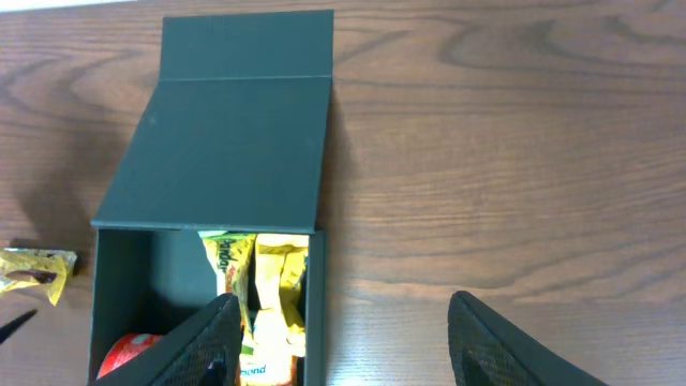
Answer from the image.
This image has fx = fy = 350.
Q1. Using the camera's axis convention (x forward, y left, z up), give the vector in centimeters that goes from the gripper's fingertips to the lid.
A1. (22.9, 11.1, 5.4)

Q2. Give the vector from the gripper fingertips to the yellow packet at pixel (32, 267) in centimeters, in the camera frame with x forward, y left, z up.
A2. (28.1, 33.5, -4.8)

